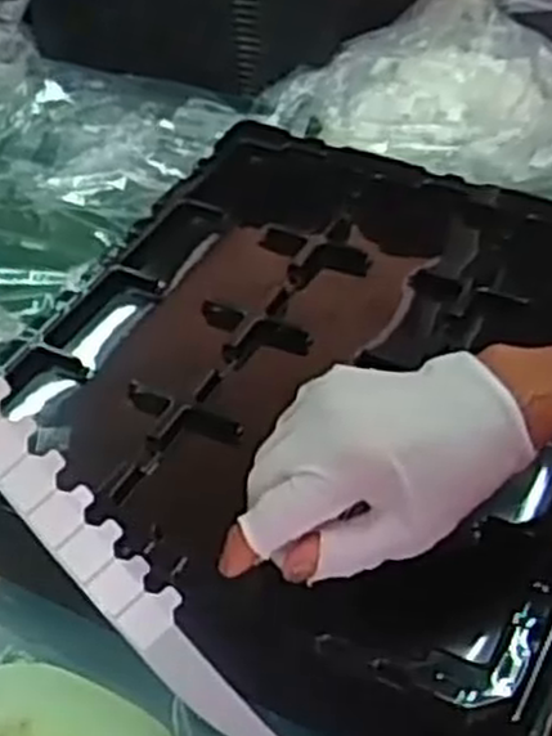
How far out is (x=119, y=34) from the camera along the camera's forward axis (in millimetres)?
1121

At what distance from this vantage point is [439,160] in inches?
31.76

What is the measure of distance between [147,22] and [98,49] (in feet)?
0.200

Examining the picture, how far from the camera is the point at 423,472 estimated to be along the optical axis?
408 mm

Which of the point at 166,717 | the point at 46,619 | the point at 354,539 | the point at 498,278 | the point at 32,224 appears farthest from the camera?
the point at 32,224

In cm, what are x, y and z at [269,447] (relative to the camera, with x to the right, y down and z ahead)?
(-0.3, 3.5, 43.3)

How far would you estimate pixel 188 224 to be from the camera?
0.667m

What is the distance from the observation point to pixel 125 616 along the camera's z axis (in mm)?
422

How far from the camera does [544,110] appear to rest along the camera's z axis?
2.722ft

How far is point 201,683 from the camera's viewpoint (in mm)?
423

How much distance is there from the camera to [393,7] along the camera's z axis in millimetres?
1220

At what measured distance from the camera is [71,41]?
1100 mm

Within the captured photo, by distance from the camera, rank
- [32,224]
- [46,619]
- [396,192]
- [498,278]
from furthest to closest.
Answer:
[32,224]
[396,192]
[498,278]
[46,619]

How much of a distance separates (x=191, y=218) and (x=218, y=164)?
0.066m

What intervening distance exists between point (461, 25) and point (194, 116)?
0.794 feet

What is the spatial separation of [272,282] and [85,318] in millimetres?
127

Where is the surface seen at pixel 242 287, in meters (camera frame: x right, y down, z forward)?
(-0.022, -0.051, 0.645)

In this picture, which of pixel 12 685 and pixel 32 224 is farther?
pixel 32 224

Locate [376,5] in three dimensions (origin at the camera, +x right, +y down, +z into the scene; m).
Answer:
(0.115, -0.419, 1.217)

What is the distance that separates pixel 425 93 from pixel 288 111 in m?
0.114

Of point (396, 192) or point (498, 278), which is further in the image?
point (396, 192)

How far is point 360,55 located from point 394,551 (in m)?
0.574
